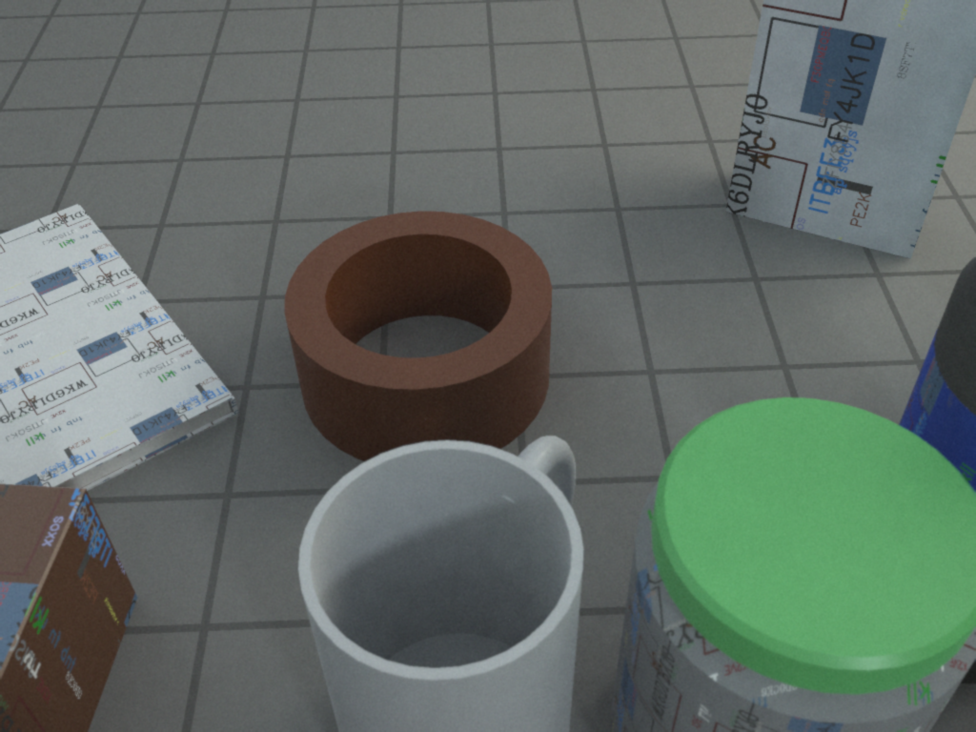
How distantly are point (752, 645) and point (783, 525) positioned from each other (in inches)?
1.28

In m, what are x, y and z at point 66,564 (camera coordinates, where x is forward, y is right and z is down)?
(0.322, -0.131, 0.062)

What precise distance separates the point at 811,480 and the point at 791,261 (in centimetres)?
26.8

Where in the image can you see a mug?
(448, 589)

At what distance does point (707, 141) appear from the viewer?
581 millimetres

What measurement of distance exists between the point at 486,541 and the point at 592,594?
0.074 metres

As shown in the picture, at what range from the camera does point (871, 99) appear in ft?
1.513

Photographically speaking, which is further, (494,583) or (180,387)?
(180,387)

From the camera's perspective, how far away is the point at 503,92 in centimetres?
62.1

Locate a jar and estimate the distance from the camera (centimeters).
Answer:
(799, 578), 24.0 centimeters

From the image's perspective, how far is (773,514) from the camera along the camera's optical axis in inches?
9.96

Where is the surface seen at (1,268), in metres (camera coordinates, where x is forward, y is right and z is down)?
(0.497, -0.233, -0.047)

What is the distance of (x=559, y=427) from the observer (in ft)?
1.424

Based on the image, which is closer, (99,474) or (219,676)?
(219,676)

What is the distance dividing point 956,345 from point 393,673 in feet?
0.564

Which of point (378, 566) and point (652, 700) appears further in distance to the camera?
point (378, 566)

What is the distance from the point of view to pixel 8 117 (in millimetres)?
611

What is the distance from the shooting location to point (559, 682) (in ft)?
0.909

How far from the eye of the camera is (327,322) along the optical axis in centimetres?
41.1
